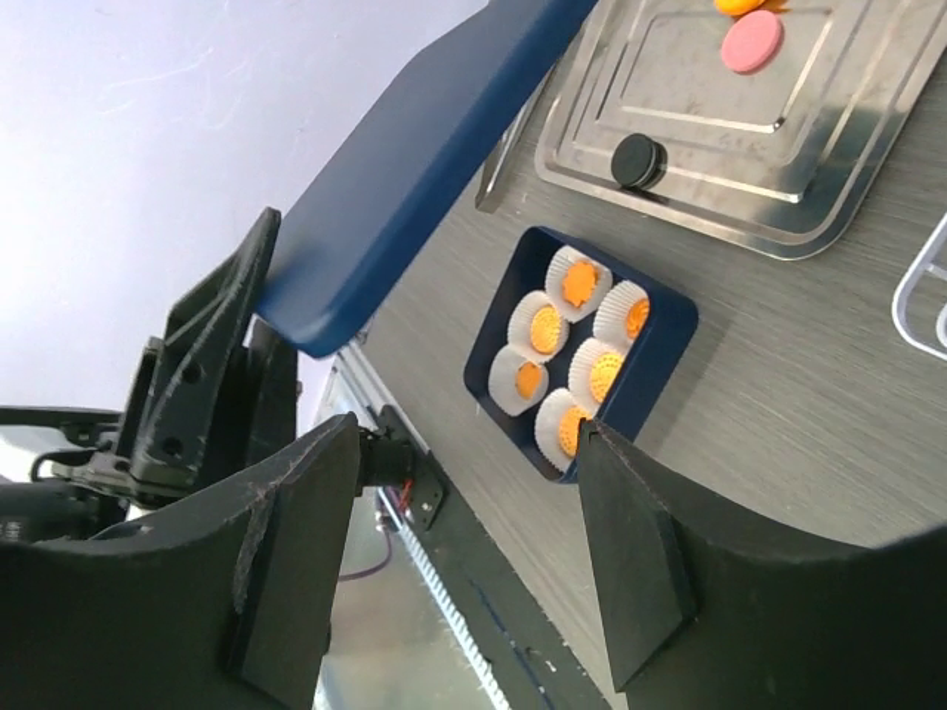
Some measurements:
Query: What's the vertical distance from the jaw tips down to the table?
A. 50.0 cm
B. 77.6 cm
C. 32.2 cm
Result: C. 32.2 cm
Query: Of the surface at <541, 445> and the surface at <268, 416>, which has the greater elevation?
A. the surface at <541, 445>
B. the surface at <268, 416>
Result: B. the surface at <268, 416>
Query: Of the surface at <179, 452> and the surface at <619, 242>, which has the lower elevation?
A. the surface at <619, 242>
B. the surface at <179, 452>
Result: A. the surface at <619, 242>
